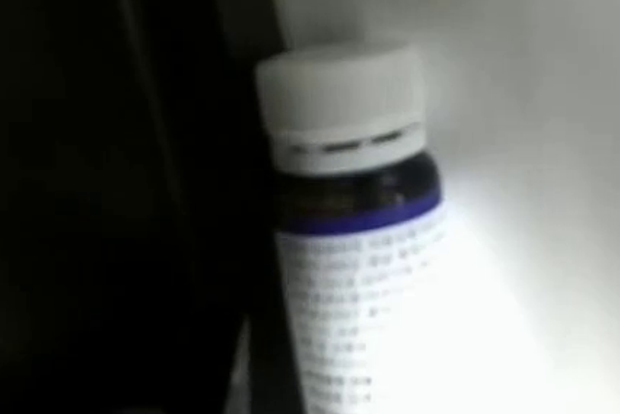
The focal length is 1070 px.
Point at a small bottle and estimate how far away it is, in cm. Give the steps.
Pixel: (337, 90)
Edges: (290, 326), (443, 307)
Size in the image = √((443 − 290)² + (326 − 307)²) = 154 px
Real size ≈ 2.3 cm
Distance from the camera = focal length × real size / size in the image = 1070 × 2.3 / 154 = 16.0 cm
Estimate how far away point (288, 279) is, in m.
0.158
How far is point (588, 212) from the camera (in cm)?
14.9
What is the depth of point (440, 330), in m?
0.157
